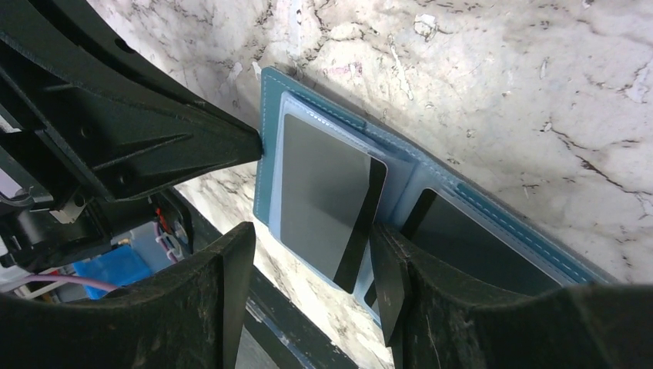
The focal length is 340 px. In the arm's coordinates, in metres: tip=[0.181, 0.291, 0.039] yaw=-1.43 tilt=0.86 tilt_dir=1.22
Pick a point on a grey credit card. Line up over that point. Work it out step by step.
Grey credit card: pixel (323, 193)
Going straight down, the gripper lands at: (334, 216)
Gap right in the picture ≈ -0.007 m
Gap up in the picture ≈ 0.010 m
Picture right, in the arm's axes = (cos(yaw), sin(yaw)) = (cos(-1.43), sin(-1.43)) = (0.140, -0.990)
Picture up, in the arm's axes = (-sin(yaw), cos(yaw)) = (0.990, 0.140)
Move = gap right · picture right + gap up · picture up = -0.007 · (0.140, -0.990) + 0.010 · (0.990, 0.140) = (0.009, 0.008) m
Target = tip + move = (0.181, 0.291) + (0.009, 0.008) = (0.190, 0.299) m
Distance to move = √(0.009² + 0.008²) = 0.012 m
Lined up before moving (within 0.02 m)? 0.012 < 0.02, so yes
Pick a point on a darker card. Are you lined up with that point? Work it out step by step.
Darker card: pixel (470, 246)
Going straight down, the gripper lands at: (334, 216)
Gap right in the picture ≈ 0.060 m
Gap up in the picture ≈ 0.013 m, after correcting for the viewing angle (in raw pixels, the point is below the landing spot)
Picture right, in the arm's axes = (cos(yaw), sin(yaw)) = (cos(-1.43), sin(-1.43)) = (0.140, -0.990)
Picture up, in the arm's axes = (-sin(yaw), cos(yaw)) = (0.990, 0.140)
Move = gap right · picture right + gap up · picture up = 0.060 · (0.140, -0.990) + 0.013 · (0.990, 0.140) = (0.021, -0.058) m
Target = tip + move = (0.181, 0.291) + (0.021, -0.058) = (0.202, 0.233) m
Distance to move = √(0.021² + (-0.058)²) = 0.062 m
Lined up (within 0.02 m)? 0.062 ≥ 0.02, so no
